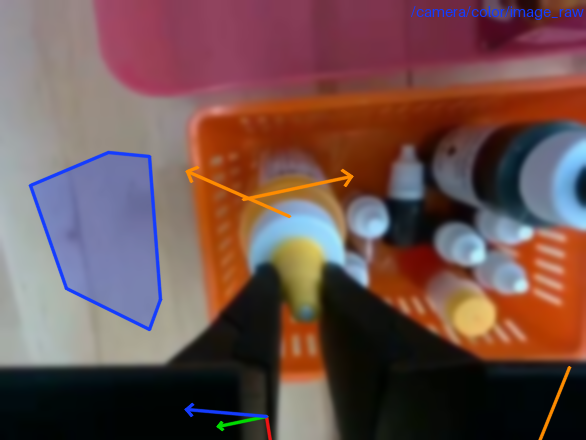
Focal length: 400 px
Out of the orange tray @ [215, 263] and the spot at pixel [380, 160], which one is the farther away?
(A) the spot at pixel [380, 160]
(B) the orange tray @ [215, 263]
A
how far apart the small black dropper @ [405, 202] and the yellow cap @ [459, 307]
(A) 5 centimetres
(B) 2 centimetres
A
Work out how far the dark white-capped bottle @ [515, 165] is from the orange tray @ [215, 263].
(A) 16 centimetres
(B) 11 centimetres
B
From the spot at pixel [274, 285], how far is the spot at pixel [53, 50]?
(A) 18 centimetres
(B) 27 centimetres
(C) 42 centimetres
A
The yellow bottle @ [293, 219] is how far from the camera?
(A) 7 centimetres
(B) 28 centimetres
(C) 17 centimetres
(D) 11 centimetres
D
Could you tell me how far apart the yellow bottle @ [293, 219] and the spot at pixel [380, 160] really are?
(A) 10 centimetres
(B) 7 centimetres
A
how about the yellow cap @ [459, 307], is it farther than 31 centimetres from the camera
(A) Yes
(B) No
B
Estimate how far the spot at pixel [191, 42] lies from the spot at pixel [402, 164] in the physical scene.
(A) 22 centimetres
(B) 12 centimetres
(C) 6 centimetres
B
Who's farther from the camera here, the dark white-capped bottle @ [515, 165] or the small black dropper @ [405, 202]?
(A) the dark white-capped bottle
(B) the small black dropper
B
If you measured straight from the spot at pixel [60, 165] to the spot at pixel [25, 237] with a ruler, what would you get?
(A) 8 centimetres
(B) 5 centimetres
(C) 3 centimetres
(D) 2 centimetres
B
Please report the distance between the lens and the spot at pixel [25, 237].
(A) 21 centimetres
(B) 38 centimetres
A
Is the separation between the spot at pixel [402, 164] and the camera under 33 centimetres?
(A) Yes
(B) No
A
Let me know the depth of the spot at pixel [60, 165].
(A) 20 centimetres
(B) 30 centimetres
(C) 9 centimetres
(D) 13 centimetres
A
